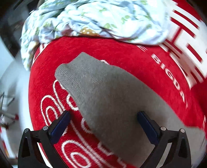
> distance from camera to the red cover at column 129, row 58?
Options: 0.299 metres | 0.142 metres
0.142 metres
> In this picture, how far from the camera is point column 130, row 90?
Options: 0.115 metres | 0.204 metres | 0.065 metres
0.115 metres
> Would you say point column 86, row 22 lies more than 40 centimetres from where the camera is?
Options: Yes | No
No
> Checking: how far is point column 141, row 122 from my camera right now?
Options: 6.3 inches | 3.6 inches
3.6 inches
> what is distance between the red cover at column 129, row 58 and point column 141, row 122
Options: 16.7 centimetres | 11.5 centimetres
11.5 centimetres
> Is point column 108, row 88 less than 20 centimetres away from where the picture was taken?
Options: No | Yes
Yes
